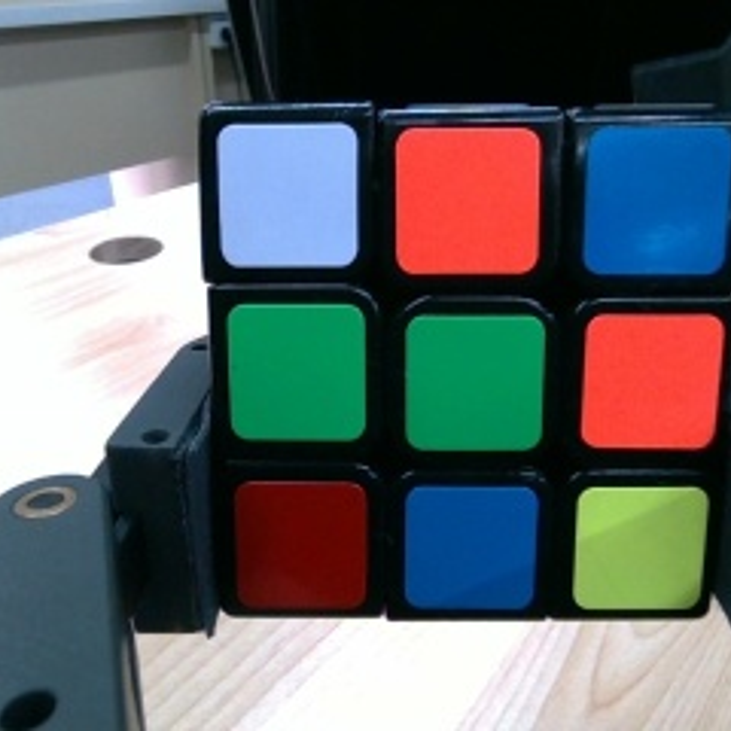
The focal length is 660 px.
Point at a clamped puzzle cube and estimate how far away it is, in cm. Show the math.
Location: (470, 257)
Opposite edges: (214, 360), (729, 360)
Span in pixels = 729 - 214 = 515 px
Physical span ≈ 5.9 cm
Distance = focal length * physical span / span in pixels = 660 * 5.9 / 515 = 7.6 cm
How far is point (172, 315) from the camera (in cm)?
37.8
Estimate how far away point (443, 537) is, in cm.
8.0
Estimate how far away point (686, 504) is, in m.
0.078
